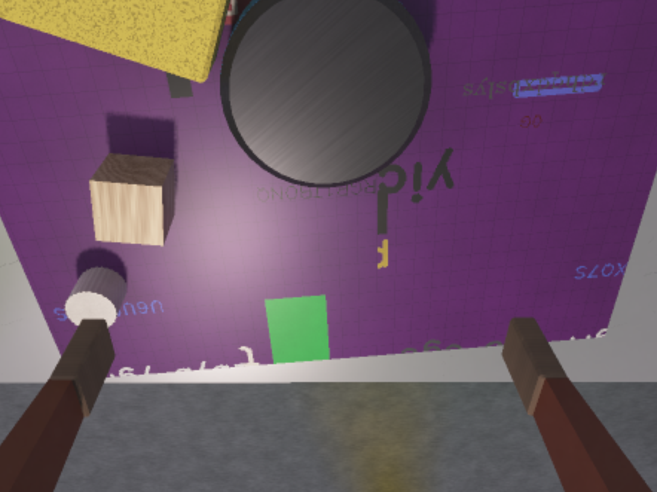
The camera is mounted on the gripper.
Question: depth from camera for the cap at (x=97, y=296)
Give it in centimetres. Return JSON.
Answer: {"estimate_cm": 26.6}

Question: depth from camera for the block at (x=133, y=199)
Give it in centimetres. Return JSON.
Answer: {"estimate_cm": 22.9}

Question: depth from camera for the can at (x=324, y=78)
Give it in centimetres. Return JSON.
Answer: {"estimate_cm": 20.3}

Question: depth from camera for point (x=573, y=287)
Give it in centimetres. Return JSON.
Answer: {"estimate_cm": 31.5}

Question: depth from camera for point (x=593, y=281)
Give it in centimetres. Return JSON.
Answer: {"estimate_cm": 31.4}

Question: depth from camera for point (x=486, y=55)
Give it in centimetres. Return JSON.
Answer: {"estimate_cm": 23.8}

